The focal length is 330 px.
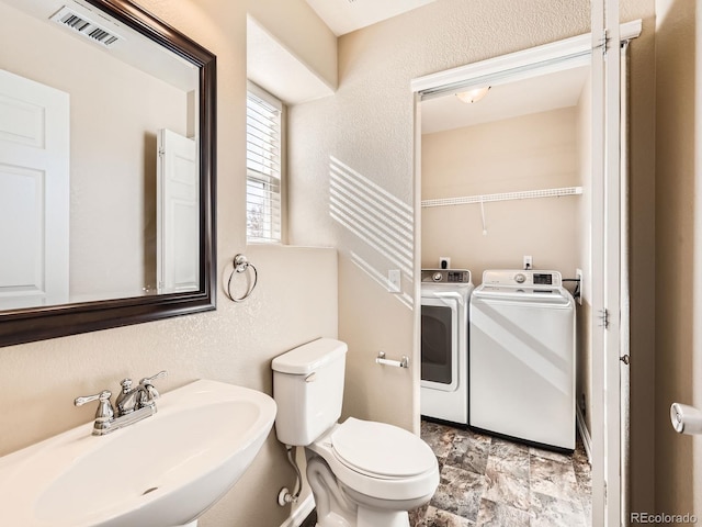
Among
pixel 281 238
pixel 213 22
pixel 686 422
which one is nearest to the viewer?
pixel 686 422

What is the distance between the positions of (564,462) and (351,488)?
5.21 ft

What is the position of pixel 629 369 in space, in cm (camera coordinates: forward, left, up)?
(125, -107, -41)

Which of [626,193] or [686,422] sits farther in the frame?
[626,193]

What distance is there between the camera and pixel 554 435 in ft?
6.89

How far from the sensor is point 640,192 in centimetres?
125

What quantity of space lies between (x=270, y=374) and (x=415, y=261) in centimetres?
90

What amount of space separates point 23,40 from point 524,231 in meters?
3.09

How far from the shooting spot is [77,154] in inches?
33.3

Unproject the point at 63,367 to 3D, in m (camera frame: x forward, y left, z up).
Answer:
(0.81, 0.72, -0.26)

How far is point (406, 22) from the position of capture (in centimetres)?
170

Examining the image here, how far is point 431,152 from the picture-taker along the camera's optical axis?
3244 mm

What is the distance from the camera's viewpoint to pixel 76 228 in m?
0.85

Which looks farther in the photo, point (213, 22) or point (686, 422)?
point (213, 22)

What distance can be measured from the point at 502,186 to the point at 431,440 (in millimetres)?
2192

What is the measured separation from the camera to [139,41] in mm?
975

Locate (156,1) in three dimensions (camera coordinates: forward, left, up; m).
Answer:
(1.01, 0.61, 0.81)

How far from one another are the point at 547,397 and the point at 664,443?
100cm

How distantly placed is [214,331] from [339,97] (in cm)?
147

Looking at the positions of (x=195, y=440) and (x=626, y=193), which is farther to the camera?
(x=626, y=193)

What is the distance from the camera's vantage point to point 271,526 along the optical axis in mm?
1424

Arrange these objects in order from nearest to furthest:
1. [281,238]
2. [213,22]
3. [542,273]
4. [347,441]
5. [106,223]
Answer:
[106,223] → [213,22] → [347,441] → [281,238] → [542,273]

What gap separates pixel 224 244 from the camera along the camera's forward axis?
1234mm
